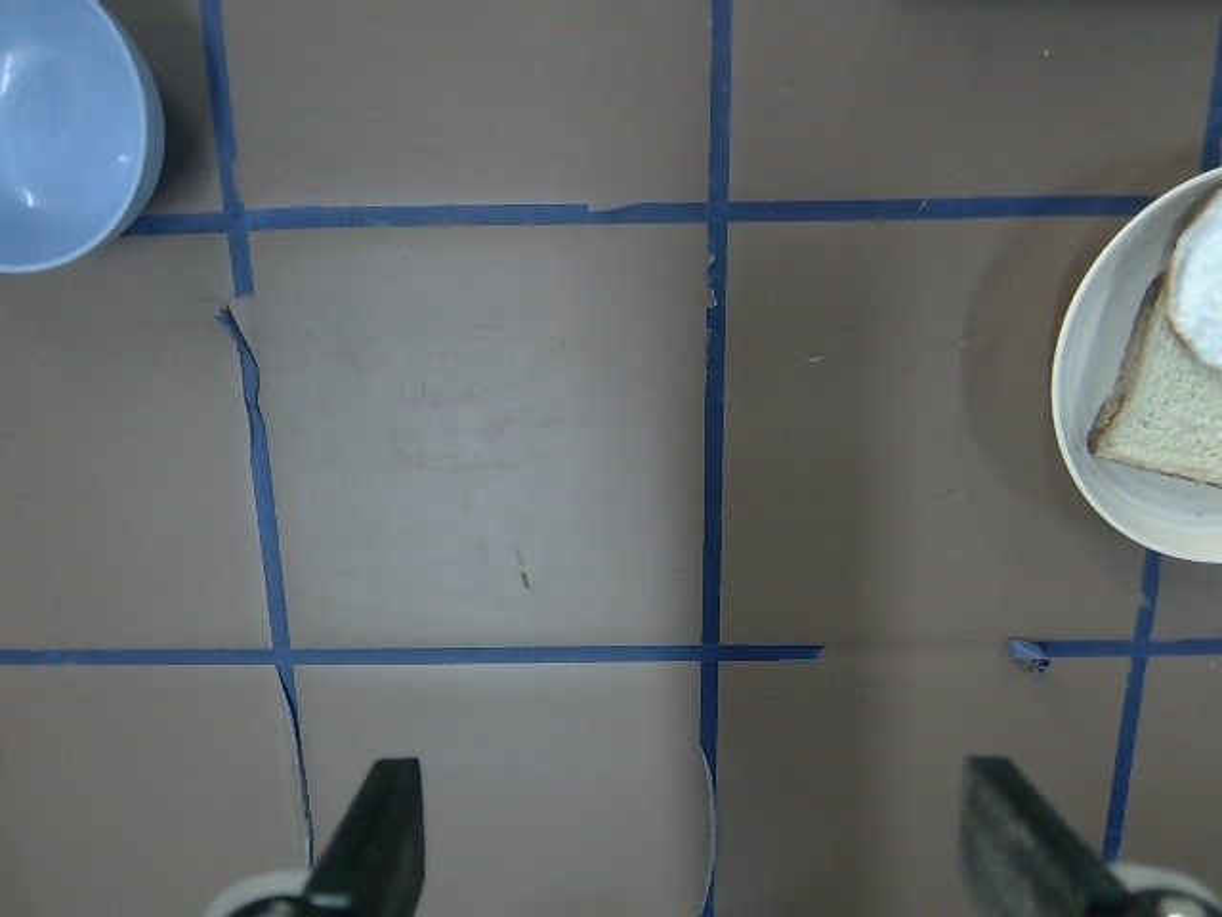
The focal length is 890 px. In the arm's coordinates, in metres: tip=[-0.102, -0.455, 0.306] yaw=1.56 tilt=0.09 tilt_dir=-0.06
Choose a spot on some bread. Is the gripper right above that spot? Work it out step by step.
Bread: at (1159, 419)
Going straight down, the gripper lands at: (645, 451)
Offset right in the picture ~ 0.257 m
Offset up in the picture ~ 0.016 m
Picture right, in the arm's axes = (cos(yaw), sin(yaw)) = (cos(1.56), sin(1.56)) = (0.011, 1.000)
Picture up, in the arm's axes = (-sin(yaw), cos(yaw)) = (-1.000, 0.011)
Move = offset right * picture right + offset up * picture up = 0.257 * (0.011, 1.000) + 0.016 * (-1.000, 0.011) = (-0.013, 0.257) m
Goal = tip + move = (-0.102, -0.455) + (-0.013, 0.257) = (-0.115, -0.198) m
Distance to move = sqrt((-0.013)**2 + 0.257**2) = 0.257 m
Lined up (within 0.02 m)? 0.257 >= 0.02, so no
